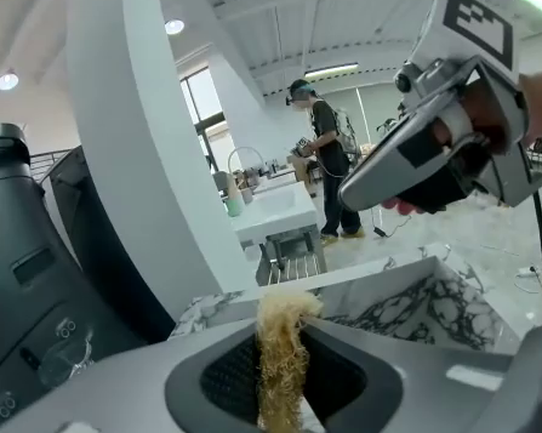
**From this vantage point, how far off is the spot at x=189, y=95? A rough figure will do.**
444 cm.

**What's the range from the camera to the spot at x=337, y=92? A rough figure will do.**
429 cm.

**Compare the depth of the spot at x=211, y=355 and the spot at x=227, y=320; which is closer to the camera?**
The spot at x=211, y=355.

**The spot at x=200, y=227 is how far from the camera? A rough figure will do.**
42 cm.

